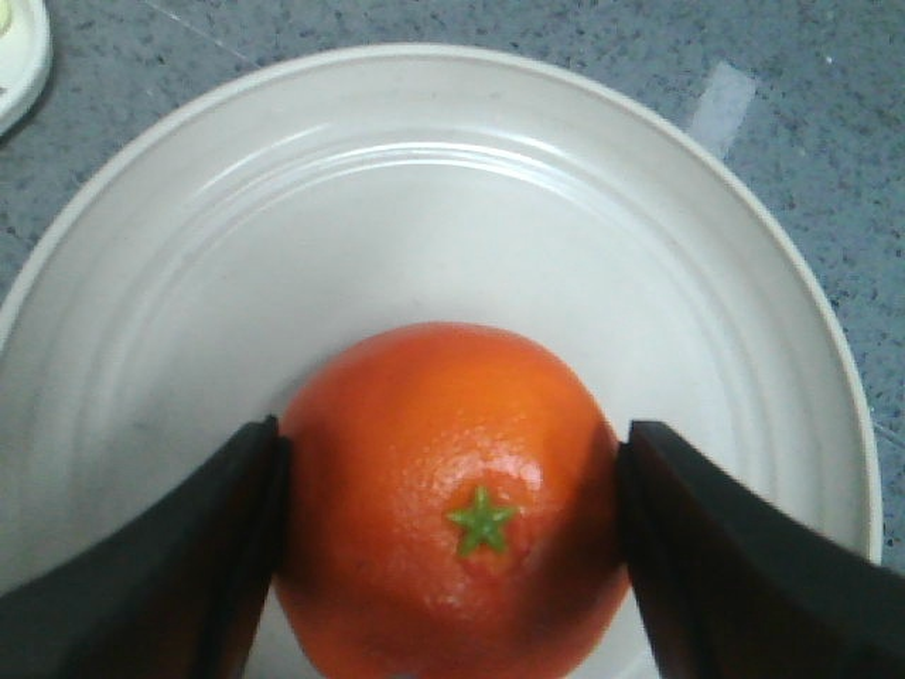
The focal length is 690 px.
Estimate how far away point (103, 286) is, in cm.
15.7
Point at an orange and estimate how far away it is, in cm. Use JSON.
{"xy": [454, 552], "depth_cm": 10.0}
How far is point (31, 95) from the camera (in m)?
0.177
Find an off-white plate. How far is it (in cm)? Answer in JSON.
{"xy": [349, 194], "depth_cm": 18.6}
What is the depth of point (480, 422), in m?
0.108
